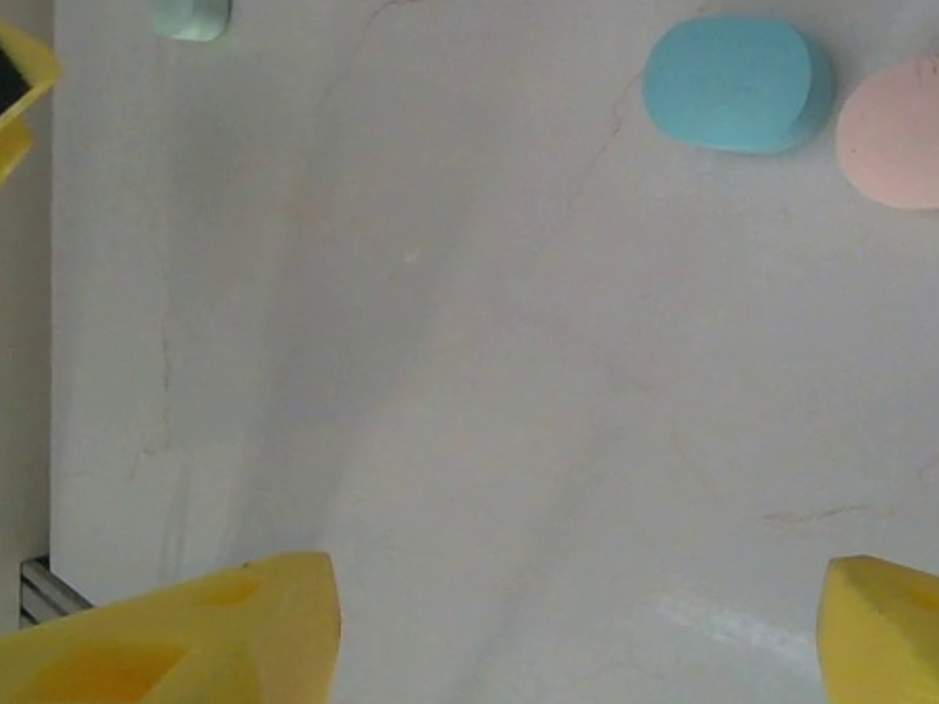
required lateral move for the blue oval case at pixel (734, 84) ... Right.
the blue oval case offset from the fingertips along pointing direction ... 183 mm.
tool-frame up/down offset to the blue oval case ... 21 mm up.
